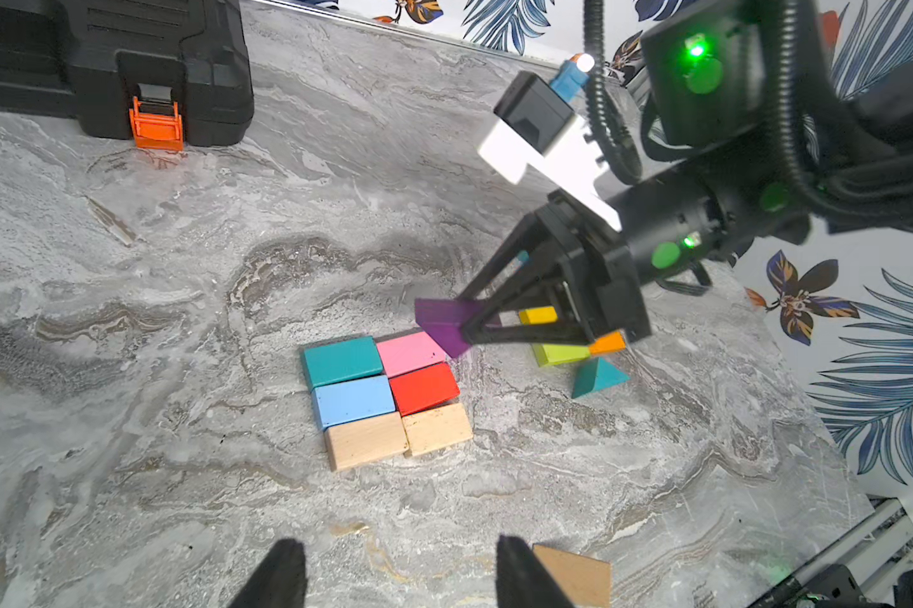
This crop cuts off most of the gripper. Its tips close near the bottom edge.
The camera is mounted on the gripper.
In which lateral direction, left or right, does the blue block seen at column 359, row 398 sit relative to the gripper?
Should be left.
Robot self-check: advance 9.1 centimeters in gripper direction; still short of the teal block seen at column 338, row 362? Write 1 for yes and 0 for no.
1
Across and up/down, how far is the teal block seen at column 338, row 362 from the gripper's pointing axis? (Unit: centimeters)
It's 5.1 centimeters left and 9.0 centimeters down in the gripper's frame.
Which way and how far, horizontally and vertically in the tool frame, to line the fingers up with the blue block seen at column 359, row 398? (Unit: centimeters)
It's 3.4 centimeters left and 11.0 centimeters down.
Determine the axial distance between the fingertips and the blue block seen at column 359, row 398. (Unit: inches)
Looks like 8.1 inches.
